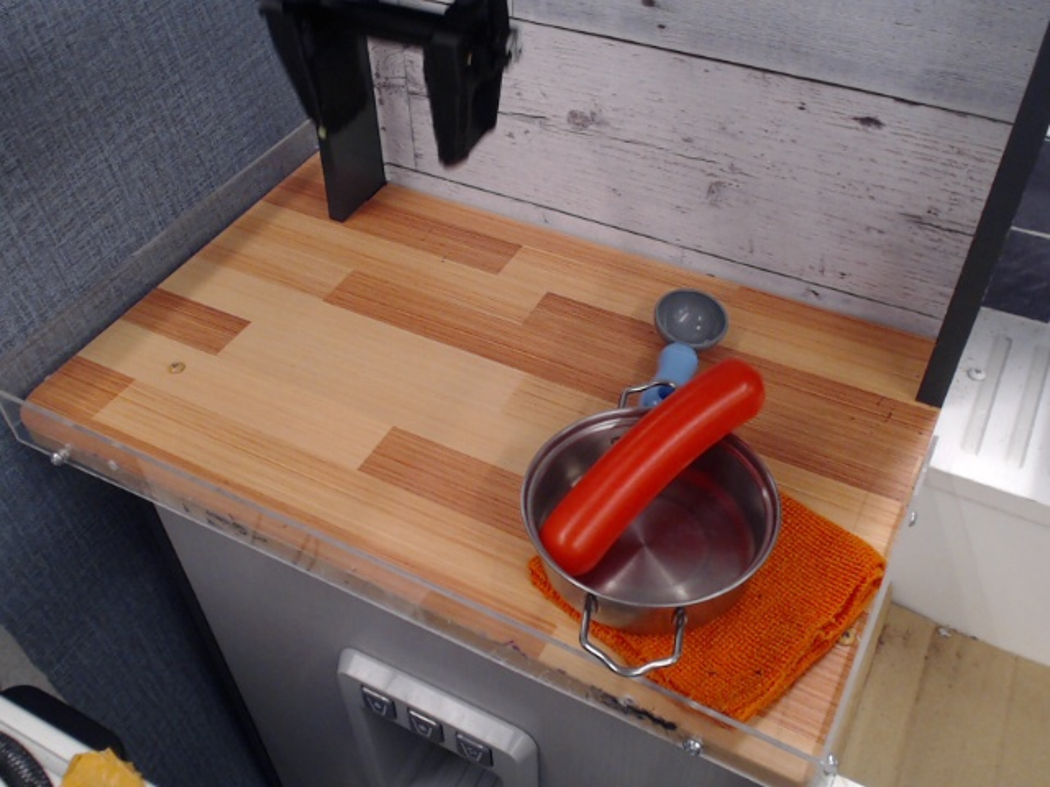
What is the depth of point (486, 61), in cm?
32.2
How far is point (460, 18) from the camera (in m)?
0.314
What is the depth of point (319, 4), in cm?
34.0
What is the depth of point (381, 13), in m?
0.332
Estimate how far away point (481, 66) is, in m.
0.327
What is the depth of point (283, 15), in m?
0.338
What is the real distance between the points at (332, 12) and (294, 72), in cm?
2.8
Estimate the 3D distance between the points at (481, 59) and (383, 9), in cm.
4.1
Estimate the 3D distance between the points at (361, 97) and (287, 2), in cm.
5.2
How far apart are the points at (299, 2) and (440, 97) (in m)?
0.062
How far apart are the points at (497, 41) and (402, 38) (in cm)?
3.8
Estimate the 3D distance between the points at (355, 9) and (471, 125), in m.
0.055
